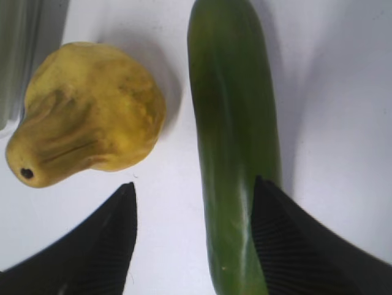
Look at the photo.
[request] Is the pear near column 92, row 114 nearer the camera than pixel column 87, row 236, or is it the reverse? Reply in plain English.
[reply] Pretty sure it's pixel column 87, row 236.
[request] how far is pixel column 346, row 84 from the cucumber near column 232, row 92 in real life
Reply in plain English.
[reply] Around 63 mm, point to point.
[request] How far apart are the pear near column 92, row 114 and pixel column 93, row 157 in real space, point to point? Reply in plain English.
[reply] 21 mm
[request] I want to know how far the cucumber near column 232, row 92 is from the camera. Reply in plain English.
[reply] It's 139 mm away.
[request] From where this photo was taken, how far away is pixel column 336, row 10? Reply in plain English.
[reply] Around 151 mm.
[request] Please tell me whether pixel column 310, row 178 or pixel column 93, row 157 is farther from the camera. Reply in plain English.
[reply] Pixel column 310, row 178 is the more distant one.
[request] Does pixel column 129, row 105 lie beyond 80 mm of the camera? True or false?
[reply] True
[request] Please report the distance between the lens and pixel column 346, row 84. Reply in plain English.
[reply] Pixel column 346, row 84 sits about 156 mm away.
